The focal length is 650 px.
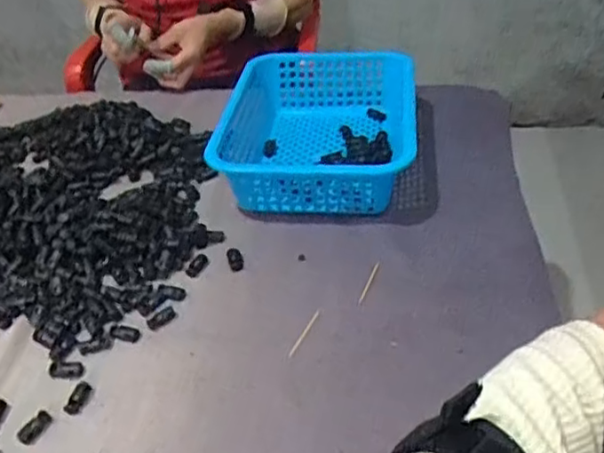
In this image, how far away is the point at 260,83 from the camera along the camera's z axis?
906 mm

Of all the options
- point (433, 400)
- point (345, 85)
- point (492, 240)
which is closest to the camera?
point (433, 400)

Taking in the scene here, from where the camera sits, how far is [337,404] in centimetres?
51.7

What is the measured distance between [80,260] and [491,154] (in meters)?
0.471

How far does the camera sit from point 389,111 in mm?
876

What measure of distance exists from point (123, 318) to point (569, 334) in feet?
1.358

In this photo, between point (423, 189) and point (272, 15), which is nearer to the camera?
point (423, 189)

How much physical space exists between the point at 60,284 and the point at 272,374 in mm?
249

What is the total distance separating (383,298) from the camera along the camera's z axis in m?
0.607

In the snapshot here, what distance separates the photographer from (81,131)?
891 millimetres

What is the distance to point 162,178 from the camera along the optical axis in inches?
30.95

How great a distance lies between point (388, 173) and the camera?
25.80 inches

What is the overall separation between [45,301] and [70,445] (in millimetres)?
164

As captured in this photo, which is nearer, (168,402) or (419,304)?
(168,402)

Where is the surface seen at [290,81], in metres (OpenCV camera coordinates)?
(-0.017, -0.201, 0.901)

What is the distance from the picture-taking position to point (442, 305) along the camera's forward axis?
0.595 meters

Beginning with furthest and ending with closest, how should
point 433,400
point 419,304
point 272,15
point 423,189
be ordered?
point 272,15 → point 423,189 → point 419,304 → point 433,400

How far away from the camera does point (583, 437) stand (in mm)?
288

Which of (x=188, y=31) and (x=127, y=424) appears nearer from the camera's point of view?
(x=127, y=424)

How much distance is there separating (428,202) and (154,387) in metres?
0.352

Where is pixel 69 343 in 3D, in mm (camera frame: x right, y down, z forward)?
(-209, 105, 585)

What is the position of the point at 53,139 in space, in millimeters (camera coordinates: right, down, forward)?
(-343, -121, 898)

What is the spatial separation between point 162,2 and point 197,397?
0.747 meters
